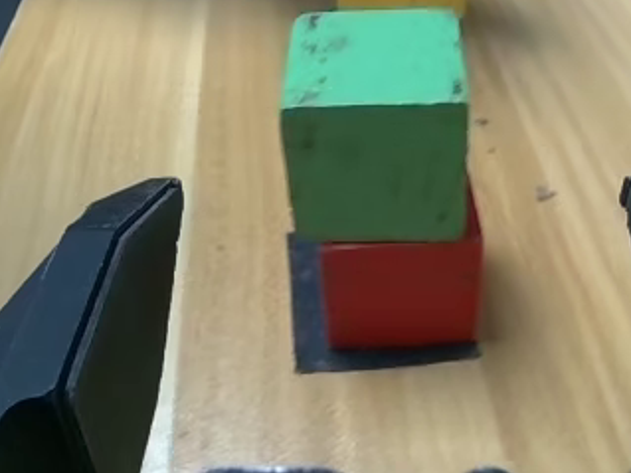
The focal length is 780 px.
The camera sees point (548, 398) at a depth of 19 cm.
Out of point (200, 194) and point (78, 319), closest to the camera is point (78, 319).
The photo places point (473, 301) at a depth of 20 cm.
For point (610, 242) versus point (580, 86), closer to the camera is point (610, 242).
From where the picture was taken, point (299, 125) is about 16 cm away.
